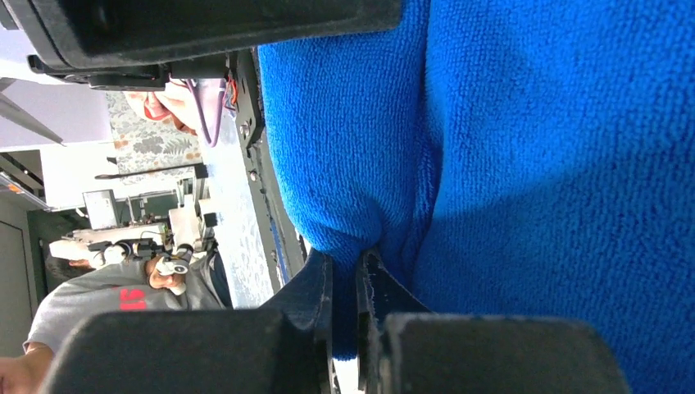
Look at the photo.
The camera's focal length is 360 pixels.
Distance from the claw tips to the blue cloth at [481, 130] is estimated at 2.8 in.
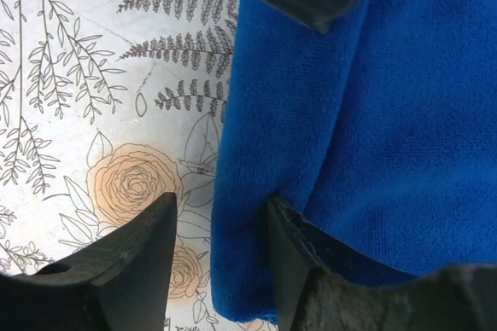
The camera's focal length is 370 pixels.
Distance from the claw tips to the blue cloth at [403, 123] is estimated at 3.0 in.
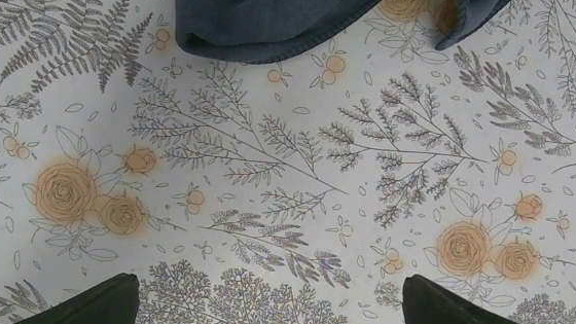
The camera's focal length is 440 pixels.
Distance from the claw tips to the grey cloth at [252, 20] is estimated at 7.5 in.
